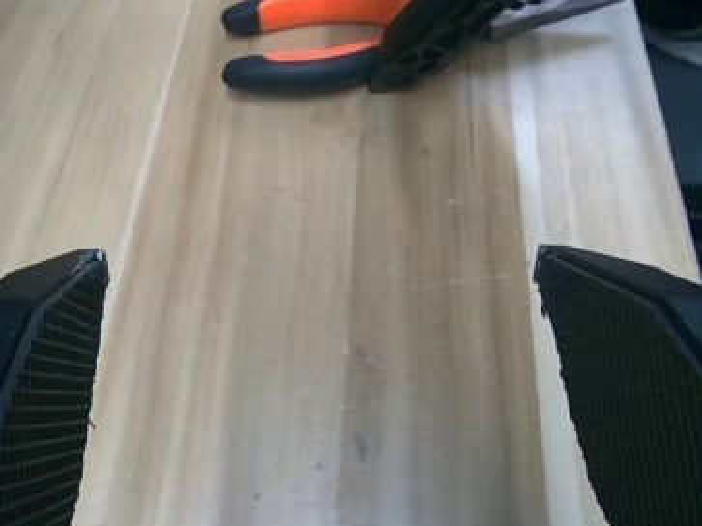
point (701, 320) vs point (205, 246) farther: point (205, 246)
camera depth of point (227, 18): 12 inches
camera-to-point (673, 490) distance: 3 inches
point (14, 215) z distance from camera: 10 inches
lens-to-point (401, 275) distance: 10 inches
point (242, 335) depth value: 9 inches
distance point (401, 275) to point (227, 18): 5 inches
